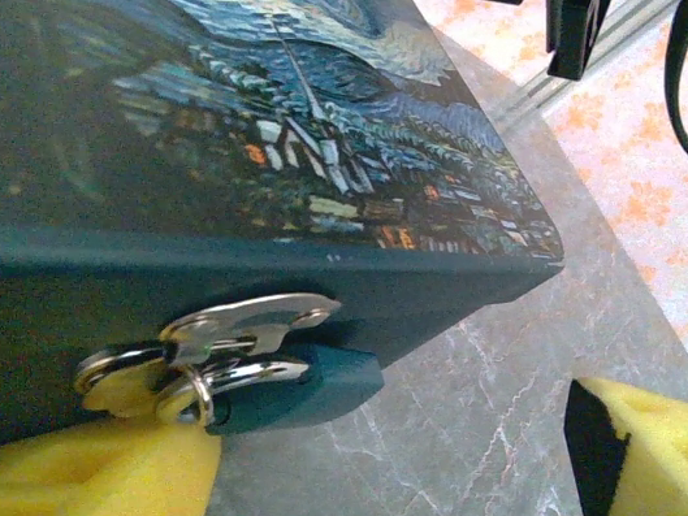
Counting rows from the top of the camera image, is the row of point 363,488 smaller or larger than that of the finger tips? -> larger
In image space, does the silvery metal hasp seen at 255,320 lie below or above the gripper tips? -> above
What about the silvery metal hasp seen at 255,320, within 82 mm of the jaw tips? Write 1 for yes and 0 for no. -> 1
